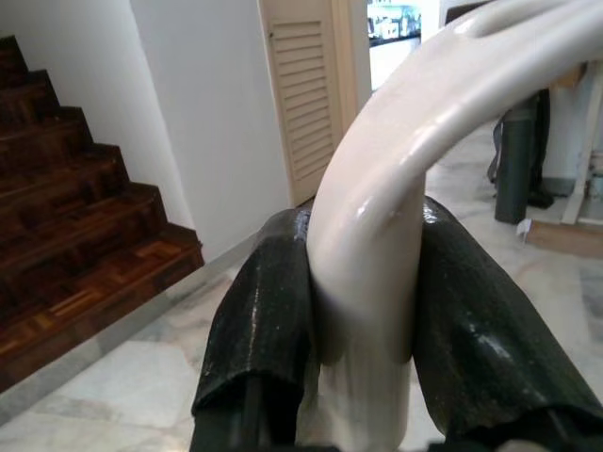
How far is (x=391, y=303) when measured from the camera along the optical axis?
0.214 ft

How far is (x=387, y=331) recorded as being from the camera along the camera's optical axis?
0.226 feet

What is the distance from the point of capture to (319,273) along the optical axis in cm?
6.5

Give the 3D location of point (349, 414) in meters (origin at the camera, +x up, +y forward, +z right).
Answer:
(-0.043, 0.084, 0.010)

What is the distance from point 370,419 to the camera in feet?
0.276

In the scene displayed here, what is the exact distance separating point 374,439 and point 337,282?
0.158 feet

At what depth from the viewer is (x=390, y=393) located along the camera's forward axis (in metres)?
0.082

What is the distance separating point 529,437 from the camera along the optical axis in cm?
8.4

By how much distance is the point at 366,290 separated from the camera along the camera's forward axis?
63 millimetres

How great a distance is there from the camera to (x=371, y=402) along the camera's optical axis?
81mm

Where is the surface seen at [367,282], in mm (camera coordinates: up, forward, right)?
(-10, 62, 11)

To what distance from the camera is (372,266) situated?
2.37 inches

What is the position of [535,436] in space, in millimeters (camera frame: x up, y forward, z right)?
(-47, 83, 51)
